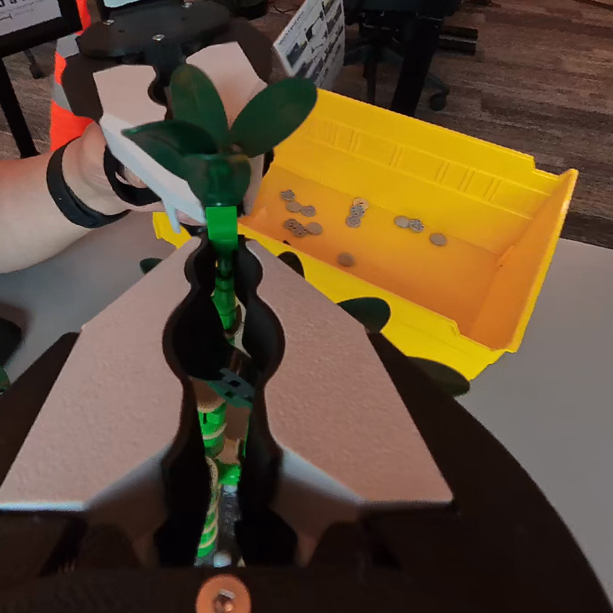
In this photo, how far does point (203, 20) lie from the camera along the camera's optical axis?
20.3cm

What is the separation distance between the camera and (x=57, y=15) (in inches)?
22.11

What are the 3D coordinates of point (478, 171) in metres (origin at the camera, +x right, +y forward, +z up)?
(0.151, 0.453, 0.126)

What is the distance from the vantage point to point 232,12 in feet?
7.744

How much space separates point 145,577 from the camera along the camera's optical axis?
52 millimetres

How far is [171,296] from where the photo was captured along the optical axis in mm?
102

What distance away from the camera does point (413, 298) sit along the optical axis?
44.9cm

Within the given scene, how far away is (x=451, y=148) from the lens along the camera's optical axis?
45.0 cm

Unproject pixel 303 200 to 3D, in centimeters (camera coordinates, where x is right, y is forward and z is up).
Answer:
(-0.8, 51.6, 12.0)

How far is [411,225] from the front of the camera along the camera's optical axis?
0.503 metres

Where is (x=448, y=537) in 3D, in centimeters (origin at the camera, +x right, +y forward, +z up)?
(1.7, 6.6, -2.9)

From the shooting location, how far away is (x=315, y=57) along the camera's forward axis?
1327 millimetres
